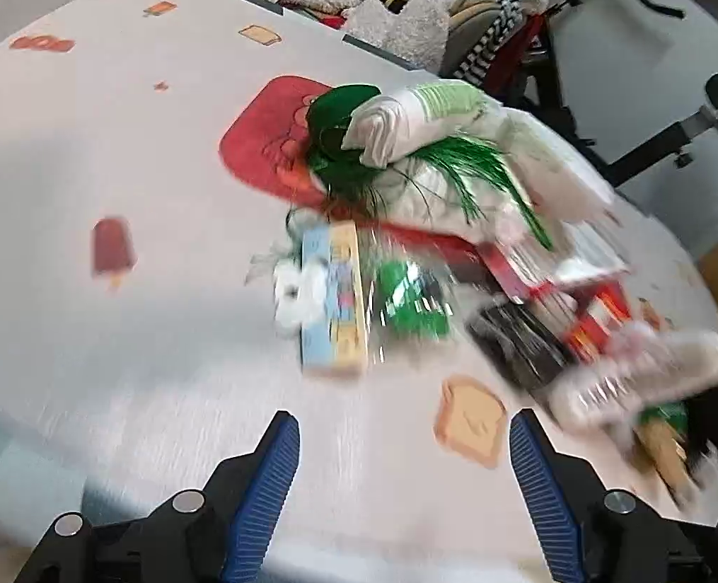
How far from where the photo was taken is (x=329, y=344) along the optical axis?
208mm

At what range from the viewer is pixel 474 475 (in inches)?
7.69

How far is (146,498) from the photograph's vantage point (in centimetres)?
13.6

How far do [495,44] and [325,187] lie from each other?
0.619m

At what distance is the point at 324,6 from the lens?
66.4 centimetres

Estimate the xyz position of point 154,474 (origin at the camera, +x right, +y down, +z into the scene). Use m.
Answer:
(-0.079, 0.068, 0.142)

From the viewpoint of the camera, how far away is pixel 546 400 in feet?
0.801

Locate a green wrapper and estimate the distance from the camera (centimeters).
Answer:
(408, 300), 21.3 centimeters

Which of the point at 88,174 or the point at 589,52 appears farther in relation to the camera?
the point at 589,52

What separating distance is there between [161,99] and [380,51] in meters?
0.335

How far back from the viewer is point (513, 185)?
24.2 cm

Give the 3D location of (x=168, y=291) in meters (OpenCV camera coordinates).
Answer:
(-0.090, -0.001, 0.190)

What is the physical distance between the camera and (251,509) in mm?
81

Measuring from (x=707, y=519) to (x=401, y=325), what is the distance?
0.316 m

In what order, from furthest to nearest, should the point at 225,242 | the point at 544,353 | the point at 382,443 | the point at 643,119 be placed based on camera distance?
the point at 643,119 → the point at 544,353 → the point at 225,242 → the point at 382,443

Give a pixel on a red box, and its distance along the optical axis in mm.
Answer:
(588, 308), 285 mm

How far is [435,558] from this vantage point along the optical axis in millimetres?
163

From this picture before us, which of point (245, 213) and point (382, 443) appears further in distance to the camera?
point (245, 213)

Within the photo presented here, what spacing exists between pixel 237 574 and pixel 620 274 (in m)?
0.356

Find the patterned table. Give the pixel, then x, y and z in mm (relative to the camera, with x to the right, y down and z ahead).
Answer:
[50,202], at (-166, -48, 186)
